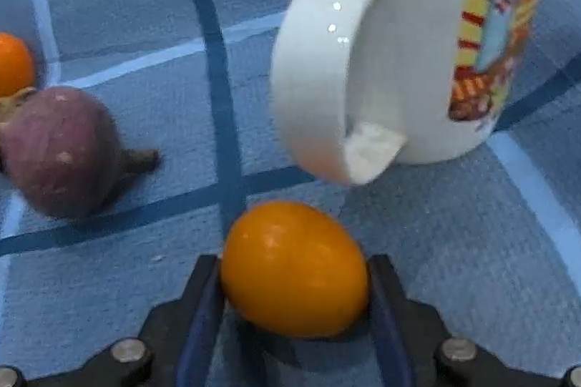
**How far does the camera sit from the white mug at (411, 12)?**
102 millimetres

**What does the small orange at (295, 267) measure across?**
38 millimetres

